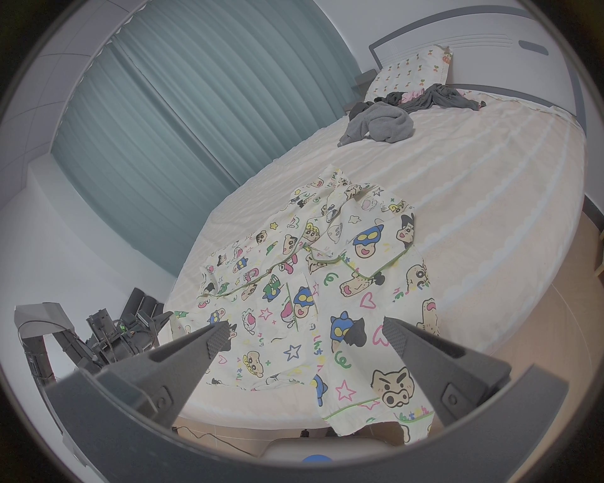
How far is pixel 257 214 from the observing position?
62.6 cm

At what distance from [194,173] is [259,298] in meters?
1.639

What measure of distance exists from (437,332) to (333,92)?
6.282ft

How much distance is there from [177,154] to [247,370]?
71.52 inches

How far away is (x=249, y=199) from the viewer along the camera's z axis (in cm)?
86.4

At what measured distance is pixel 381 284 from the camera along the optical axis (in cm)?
19.1

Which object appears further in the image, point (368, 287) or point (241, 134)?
point (241, 134)

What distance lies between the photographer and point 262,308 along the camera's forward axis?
282 millimetres

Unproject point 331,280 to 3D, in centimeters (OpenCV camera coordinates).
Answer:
(4.2, 5.5, 22.7)

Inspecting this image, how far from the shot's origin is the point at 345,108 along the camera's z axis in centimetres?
135.0

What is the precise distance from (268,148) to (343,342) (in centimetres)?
161.8

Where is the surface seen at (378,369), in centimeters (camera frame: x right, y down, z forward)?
(8.1, 13.5, 13.6)

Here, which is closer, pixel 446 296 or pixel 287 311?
pixel 446 296

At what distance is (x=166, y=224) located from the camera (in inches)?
62.30

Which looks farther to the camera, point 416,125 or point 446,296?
point 416,125

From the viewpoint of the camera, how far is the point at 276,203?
23.04 inches

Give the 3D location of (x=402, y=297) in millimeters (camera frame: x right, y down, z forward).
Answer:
(119, 65, 169)

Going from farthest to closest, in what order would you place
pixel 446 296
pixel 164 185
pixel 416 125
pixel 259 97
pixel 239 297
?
pixel 164 185 > pixel 259 97 > pixel 416 125 > pixel 239 297 > pixel 446 296

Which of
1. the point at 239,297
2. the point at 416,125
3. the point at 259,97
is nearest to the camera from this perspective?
the point at 239,297

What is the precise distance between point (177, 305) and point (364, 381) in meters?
0.727

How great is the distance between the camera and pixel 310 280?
0.848ft

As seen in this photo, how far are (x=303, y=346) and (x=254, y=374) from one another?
100mm

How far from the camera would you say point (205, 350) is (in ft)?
0.206
